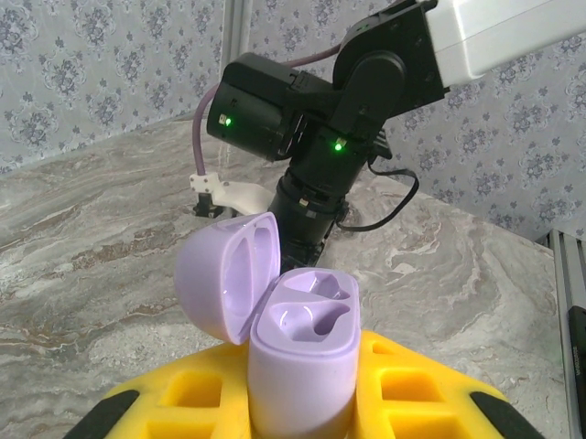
**Question:** Depth estimate for the open charging case seen at (303, 365), please.
**Answer:** around 2.3 in

**Question:** Looking at this photo, is the spot at pixel (75, 109) or the spot at pixel (549, 344) farther from where the picture was taken?
**Answer:** the spot at pixel (75, 109)

**Question:** Give me the depth of the spot at pixel (216, 147).
**Answer:** around 25.3 in

**Question:** Camera-wise, the spot at pixel (361, 246) or the spot at pixel (221, 50), which is closer?
**Answer:** the spot at pixel (361, 246)

